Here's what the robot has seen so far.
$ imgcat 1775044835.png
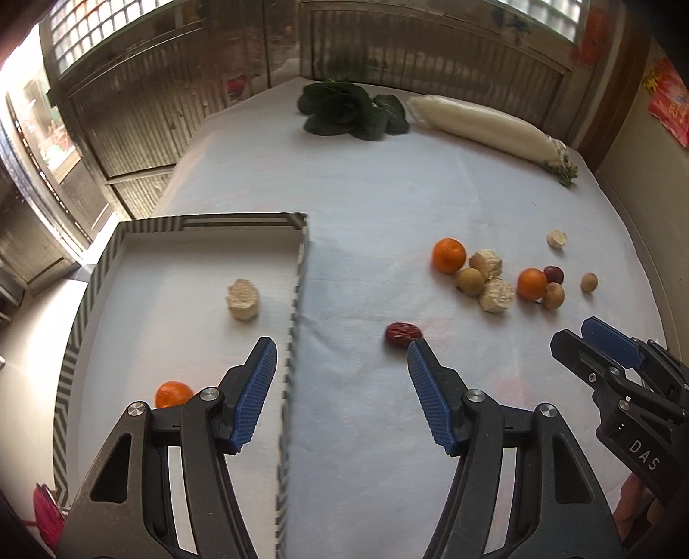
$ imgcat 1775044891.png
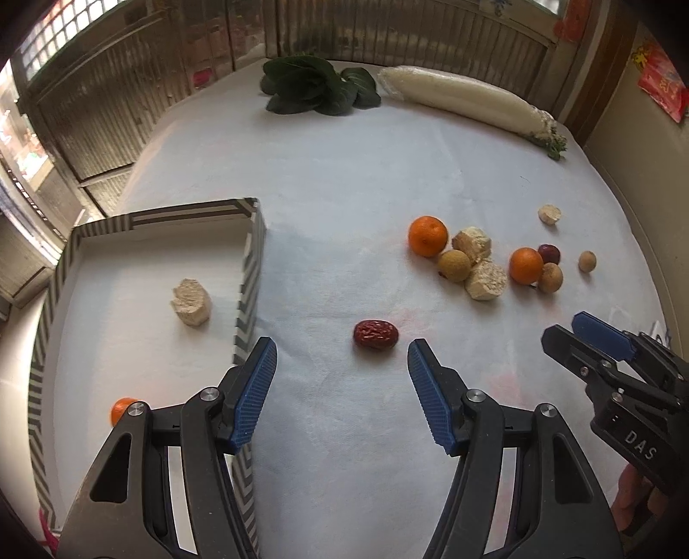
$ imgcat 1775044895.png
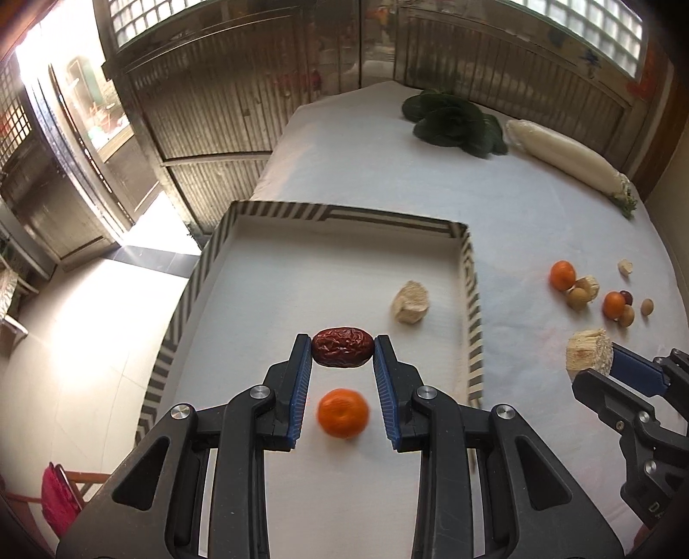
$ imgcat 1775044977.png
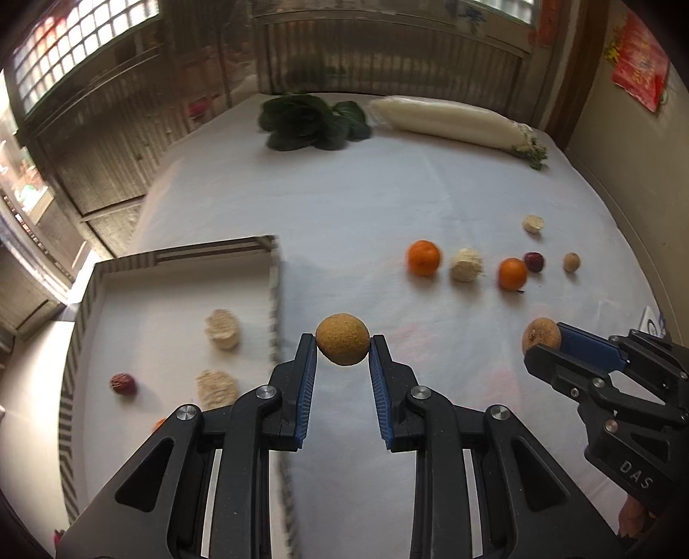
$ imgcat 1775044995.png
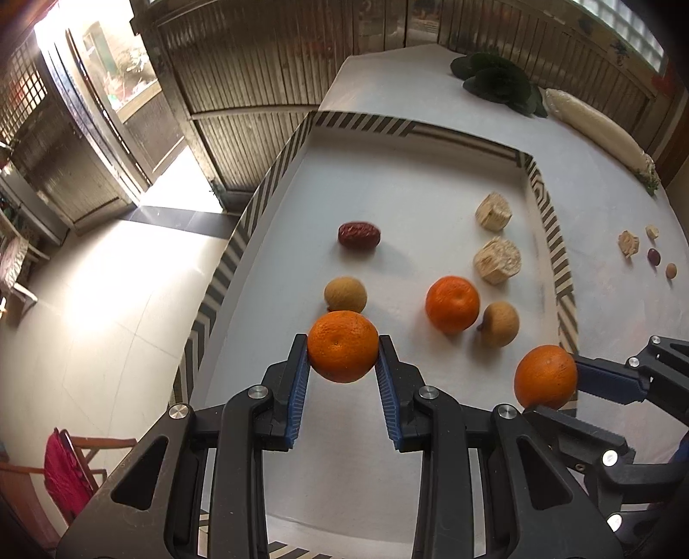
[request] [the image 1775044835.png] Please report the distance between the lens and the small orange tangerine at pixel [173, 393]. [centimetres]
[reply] 14.4cm
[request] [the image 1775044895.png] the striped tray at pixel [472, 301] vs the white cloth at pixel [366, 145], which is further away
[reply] the white cloth
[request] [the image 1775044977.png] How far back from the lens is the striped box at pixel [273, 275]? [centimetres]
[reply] 19.5cm
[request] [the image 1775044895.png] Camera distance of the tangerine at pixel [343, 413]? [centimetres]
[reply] 14.7cm
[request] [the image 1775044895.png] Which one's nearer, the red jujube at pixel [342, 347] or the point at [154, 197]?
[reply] the red jujube at pixel [342, 347]
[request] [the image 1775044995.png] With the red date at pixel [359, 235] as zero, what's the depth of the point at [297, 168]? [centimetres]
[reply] 5.0cm
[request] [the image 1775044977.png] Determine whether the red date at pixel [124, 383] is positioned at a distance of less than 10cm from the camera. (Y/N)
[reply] N
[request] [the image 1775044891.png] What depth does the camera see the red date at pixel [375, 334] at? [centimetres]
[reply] 15.9cm
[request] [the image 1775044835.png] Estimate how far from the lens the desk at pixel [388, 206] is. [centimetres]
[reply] 27.4cm
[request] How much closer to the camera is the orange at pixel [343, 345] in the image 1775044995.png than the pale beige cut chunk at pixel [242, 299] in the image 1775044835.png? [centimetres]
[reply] 9.0cm
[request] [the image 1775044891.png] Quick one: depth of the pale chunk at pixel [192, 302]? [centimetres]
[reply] 15.7cm
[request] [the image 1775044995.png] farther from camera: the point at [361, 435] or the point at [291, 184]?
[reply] the point at [291, 184]
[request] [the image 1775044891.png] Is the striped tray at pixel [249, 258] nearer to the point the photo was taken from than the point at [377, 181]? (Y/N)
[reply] Y
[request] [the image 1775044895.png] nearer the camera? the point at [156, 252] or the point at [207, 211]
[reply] the point at [207, 211]
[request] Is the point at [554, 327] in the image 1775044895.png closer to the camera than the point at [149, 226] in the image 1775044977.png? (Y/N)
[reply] Y
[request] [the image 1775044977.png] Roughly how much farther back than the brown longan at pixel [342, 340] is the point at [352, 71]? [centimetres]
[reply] 33.4cm
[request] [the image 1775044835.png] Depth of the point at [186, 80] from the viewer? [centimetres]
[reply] 43.2cm
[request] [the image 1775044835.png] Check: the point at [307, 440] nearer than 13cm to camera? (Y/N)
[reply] N
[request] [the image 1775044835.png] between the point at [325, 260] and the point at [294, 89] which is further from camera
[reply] the point at [294, 89]
